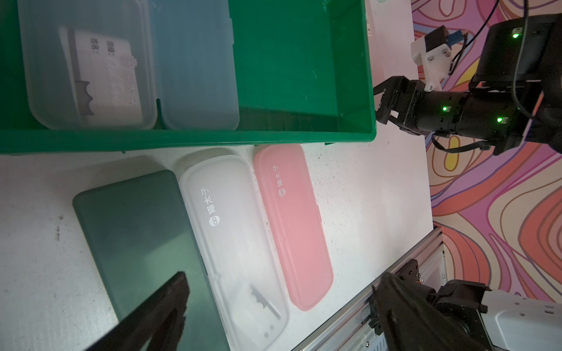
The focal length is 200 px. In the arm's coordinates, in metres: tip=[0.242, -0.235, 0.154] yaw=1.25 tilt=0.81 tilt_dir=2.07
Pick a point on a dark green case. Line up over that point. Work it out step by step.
Dark green case: pixel (137, 227)
Spot straight below the gripper: (208, 236)
Offset right in the picture ~ -0.059 m
Offset up in the picture ~ 0.015 m
Picture right, in the arm's axes = (cos(yaw), sin(yaw)) = (cos(1.25), sin(1.25)) = (0.315, 0.949)
Picture up, in the arm's axes = (-sin(yaw), cos(yaw)) = (-0.949, 0.315)
Move = offset right * picture right + offset up * picture up = -0.059 * (0.315, 0.949) + 0.015 * (-0.949, 0.315) = (-0.033, -0.051) m
Target = tip + move = (0.242, -0.235) + (-0.033, -0.051) = (0.209, -0.286) m
Length of the move = sqrt((-0.033)**2 + (-0.051)**2) = 0.061 m
Already lined up (within 0.02 m)? 0.061 >= 0.02, so no
